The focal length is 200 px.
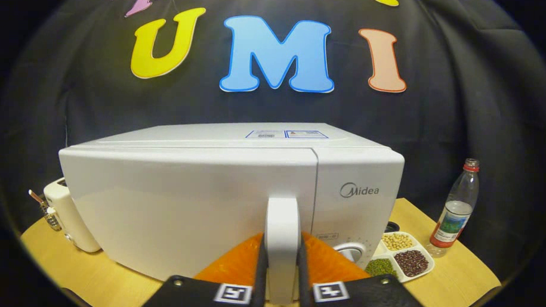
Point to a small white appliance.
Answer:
(70, 214)

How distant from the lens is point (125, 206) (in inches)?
5.29

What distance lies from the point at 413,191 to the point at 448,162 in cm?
19.0

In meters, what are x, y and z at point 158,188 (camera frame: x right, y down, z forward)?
(-0.085, 0.029, 0.125)

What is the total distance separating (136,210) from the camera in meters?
0.134

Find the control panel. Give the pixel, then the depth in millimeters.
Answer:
(357,202), 123 millimeters

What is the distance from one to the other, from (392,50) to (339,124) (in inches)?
14.67

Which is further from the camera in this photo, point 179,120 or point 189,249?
point 179,120

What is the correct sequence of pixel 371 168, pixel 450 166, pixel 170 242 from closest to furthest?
pixel 371 168 → pixel 170 242 → pixel 450 166

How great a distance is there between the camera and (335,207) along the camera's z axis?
0.406 feet

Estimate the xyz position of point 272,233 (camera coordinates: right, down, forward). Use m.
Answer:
(-0.001, 0.054, 0.105)

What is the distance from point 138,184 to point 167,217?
38 millimetres

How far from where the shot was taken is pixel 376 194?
0.121 meters

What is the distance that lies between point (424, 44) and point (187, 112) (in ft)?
2.864

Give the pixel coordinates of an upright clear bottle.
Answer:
[455, 209]

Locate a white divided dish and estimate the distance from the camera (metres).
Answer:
(401, 259), 0.224 metres

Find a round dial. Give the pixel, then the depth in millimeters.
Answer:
(351,251), 131 millimeters

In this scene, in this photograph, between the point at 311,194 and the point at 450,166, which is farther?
the point at 450,166

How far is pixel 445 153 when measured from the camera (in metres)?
0.483

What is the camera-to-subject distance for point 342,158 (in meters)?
0.116

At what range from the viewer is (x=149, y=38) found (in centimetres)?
47.4

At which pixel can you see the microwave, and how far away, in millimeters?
[228,197], 124 millimeters

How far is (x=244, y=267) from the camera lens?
0.289 ft
